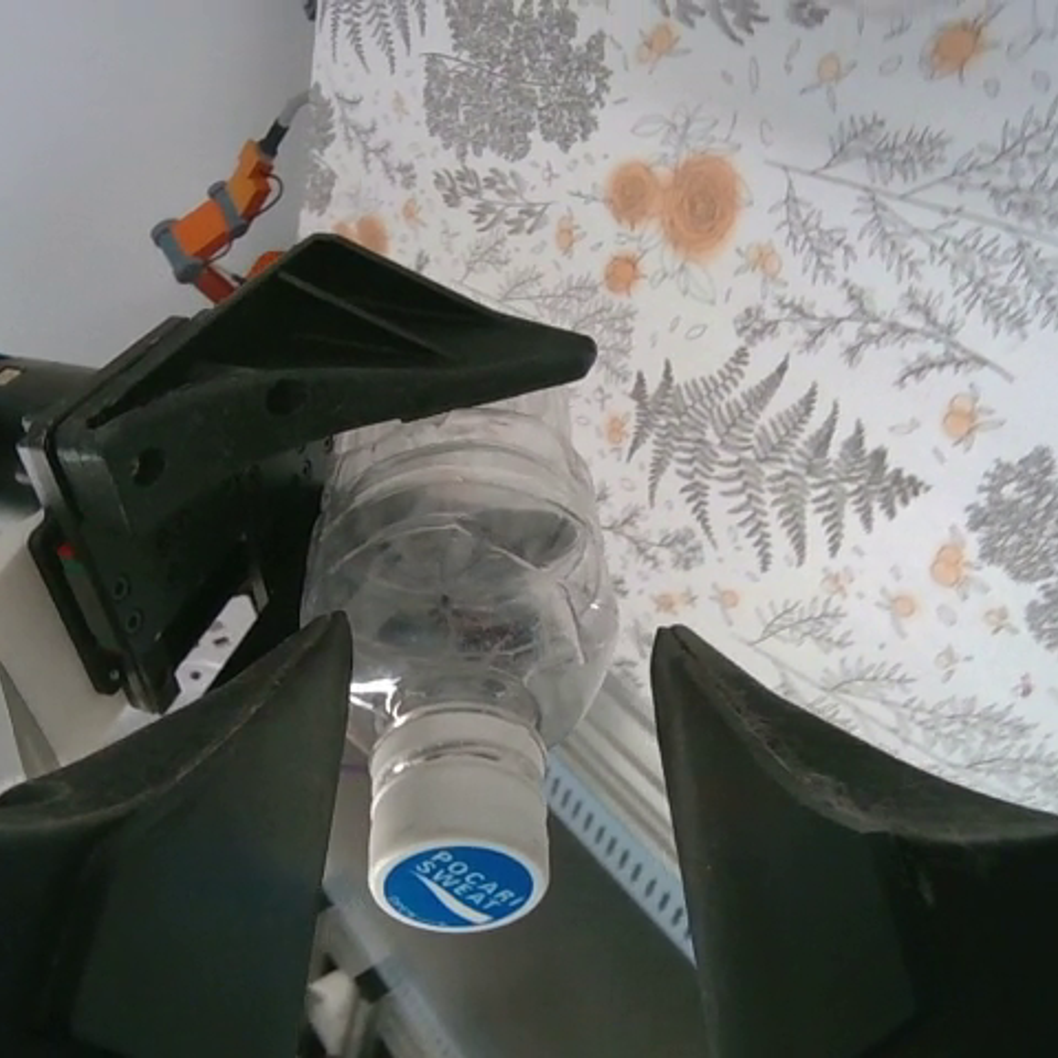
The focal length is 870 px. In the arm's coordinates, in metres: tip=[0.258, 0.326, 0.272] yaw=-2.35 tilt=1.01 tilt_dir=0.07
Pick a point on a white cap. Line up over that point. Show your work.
White cap: pixel (459, 865)
Where the gripper would land: (1055, 456)
Offset right in the picture ≈ 0.014 m (measured parallel to the ground, though from here the point appears left of the landing spot)
Offset up in the picture ≈ -0.028 m
Picture right, in the arm's axes = (cos(yaw), sin(yaw)) = (cos(-2.35), sin(-2.35)) = (-0.703, -0.711)
Picture up, in the arm's axes = (-sin(yaw), cos(yaw)) = (0.711, -0.703)
Move = offset right × picture right + offset up × picture up = 0.014 × (-0.703, -0.711) + (-0.028) × (0.711, -0.703) = (-0.030, 0.010) m
Goal = tip + move = (0.258, 0.326) + (-0.030, 0.010) = (0.228, 0.336) m
Distance to move = √((-0.030)² + 0.010²) = 0.032 m
Already lined up (within 0.02 m)? 0.032 ≥ 0.02, so no
